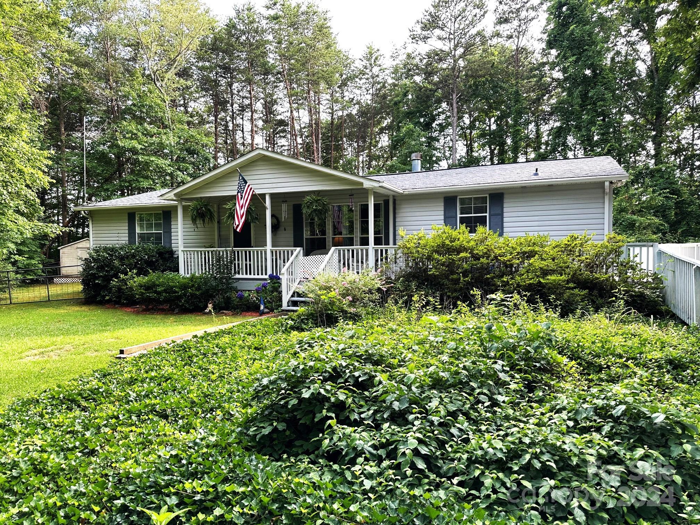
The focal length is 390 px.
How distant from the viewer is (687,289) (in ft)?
19.7

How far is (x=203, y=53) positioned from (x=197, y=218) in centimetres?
1876

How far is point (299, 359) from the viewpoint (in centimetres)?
300

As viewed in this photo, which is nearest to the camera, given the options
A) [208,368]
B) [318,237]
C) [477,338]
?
[477,338]

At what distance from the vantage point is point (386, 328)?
452cm

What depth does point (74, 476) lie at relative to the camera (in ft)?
8.23

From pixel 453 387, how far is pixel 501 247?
5811 mm

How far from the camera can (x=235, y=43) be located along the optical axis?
82.6 ft

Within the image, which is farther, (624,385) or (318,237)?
(318,237)

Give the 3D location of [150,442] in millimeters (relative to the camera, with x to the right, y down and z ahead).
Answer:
(-1474, 1335, 2922)

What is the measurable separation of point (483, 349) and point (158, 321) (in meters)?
7.78

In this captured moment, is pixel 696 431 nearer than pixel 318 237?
Yes

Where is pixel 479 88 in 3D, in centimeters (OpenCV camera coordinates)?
(812, -1091, 2473)

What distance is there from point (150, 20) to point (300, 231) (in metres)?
19.2

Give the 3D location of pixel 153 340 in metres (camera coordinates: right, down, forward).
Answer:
(-3.37, 1.34, 6.77)

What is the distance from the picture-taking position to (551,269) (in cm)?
752

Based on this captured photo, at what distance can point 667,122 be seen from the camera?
20.0m

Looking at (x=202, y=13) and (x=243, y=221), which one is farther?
(x=202, y=13)

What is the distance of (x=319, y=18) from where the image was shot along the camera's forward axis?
24344mm

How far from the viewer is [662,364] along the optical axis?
368 centimetres

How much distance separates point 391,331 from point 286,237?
8646 millimetres

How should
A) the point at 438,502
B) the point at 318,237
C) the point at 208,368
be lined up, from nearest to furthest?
the point at 438,502
the point at 208,368
the point at 318,237

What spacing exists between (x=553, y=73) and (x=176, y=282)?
24.8 metres
